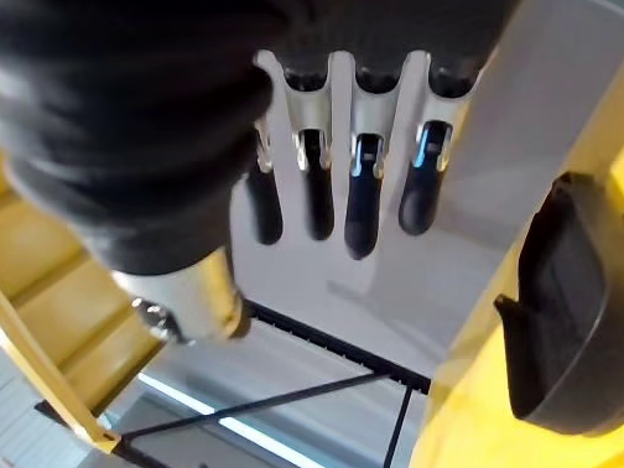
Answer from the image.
**Could you estimate how much farther point (409, 321) is from the camera than point (399, 24) (cm)? A rough figure will do.**
93 cm

**Which has the larger depth value, point (234, 151) or point (378, 305)?**
point (378, 305)

**Estimate the distance between the camera and point (110, 133). Report lengths in cm. A rough figure will do.**
6 cm

